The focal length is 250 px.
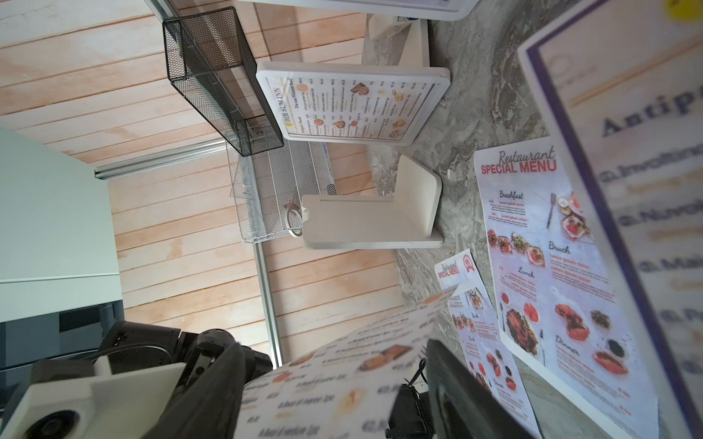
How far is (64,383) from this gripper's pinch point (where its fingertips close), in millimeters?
167

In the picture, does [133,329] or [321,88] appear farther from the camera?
[321,88]

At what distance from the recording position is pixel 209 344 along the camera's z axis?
0.639 feet

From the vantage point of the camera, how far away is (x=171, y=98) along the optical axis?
68.9 centimetres

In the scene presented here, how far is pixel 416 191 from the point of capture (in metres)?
0.416

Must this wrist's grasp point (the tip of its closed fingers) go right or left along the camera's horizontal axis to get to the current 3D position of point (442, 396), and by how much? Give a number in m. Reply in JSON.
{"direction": "right", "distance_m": 0.034}

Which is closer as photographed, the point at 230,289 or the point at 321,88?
the point at 321,88

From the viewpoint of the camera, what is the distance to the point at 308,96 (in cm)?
31.0

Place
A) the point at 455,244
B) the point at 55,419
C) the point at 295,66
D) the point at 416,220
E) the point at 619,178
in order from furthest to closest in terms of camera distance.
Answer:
1. the point at 416,220
2. the point at 455,244
3. the point at 295,66
4. the point at 55,419
5. the point at 619,178

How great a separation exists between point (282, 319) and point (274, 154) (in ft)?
1.658

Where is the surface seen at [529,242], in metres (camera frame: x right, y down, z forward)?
(0.171, 0.021, 0.217)

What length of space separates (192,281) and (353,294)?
1.820 feet

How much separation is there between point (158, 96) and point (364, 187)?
0.647m

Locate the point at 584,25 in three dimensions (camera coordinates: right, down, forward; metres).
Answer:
(0.069, -0.050, 0.069)

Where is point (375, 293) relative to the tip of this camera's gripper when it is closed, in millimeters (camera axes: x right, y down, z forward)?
(127, 191, 724)

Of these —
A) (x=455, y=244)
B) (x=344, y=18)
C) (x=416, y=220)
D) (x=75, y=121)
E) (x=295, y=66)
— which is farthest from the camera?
(x=75, y=121)

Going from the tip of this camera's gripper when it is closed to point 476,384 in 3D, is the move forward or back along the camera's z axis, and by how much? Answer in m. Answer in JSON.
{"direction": "back", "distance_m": 0.025}

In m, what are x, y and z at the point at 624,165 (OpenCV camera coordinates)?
(0.079, -0.013, 0.068)

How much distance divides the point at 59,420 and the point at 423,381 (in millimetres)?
541

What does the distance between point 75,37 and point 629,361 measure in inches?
35.70

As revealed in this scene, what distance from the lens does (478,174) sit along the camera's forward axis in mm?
265

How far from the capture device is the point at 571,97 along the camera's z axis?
0.073 meters

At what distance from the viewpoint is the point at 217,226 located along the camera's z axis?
868mm

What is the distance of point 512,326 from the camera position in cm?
26.7

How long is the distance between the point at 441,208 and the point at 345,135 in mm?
187

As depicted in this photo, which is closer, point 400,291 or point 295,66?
point 295,66

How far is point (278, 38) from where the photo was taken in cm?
57.5
